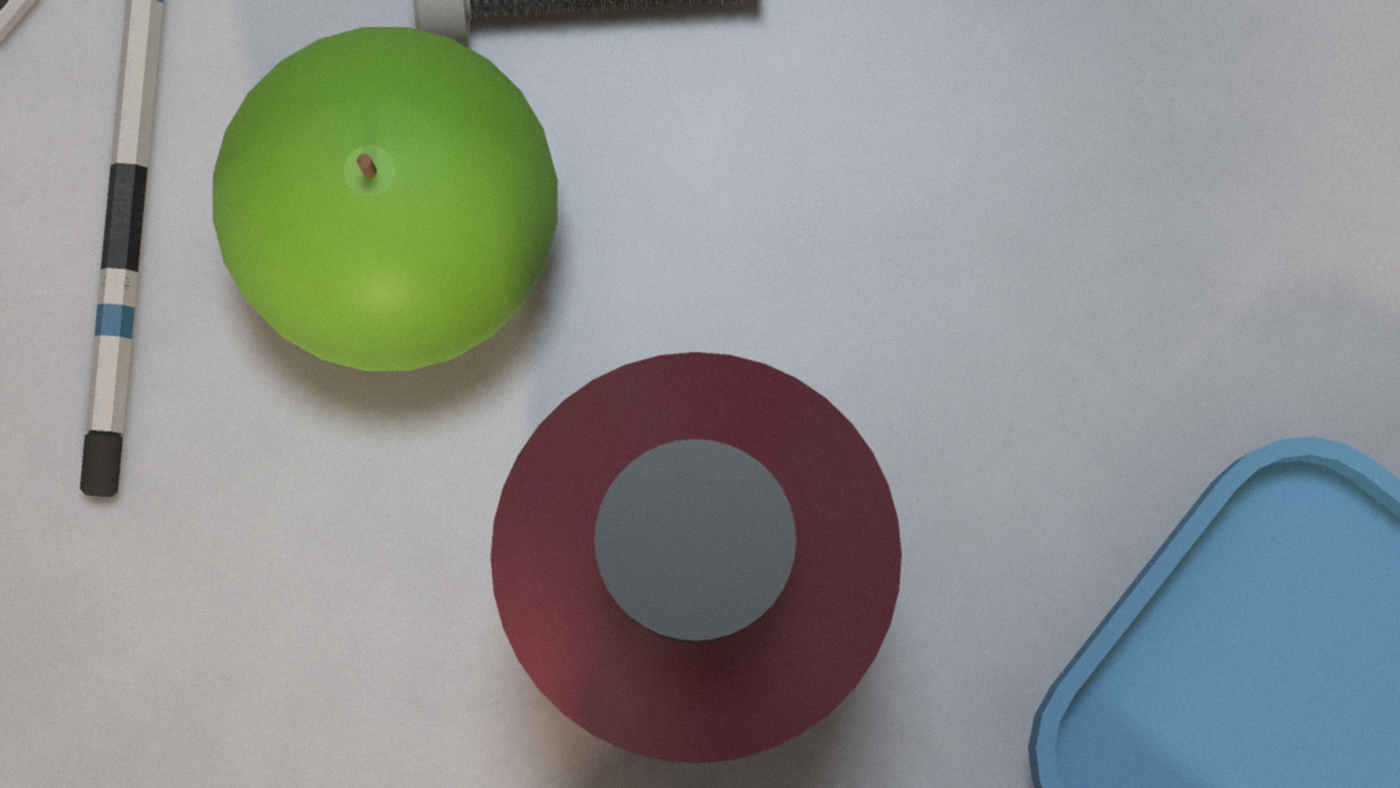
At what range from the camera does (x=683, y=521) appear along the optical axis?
19.05 inches

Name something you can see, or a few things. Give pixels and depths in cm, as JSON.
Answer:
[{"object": "bottle", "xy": [696, 557], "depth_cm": 48.3}]

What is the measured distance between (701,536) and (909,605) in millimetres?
143

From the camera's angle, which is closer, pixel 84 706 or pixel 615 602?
pixel 615 602

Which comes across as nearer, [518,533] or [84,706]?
[518,533]

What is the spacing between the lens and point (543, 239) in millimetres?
591

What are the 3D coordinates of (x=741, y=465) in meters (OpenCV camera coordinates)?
(0.006, 0.011, 0.485)

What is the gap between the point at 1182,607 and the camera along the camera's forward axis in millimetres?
617

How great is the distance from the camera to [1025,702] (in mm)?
618

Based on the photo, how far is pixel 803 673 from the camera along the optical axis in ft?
1.683

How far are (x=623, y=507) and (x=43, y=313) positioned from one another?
18.6 cm

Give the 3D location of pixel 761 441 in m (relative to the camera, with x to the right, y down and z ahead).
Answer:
(0.010, 0.007, 0.509)

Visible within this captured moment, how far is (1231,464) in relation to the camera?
2.034 feet

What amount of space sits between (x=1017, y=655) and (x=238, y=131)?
0.177 metres

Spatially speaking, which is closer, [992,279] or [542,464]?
[542,464]

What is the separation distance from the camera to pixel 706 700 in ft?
1.672

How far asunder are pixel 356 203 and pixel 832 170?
0.105 metres

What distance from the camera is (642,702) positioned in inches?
20.15
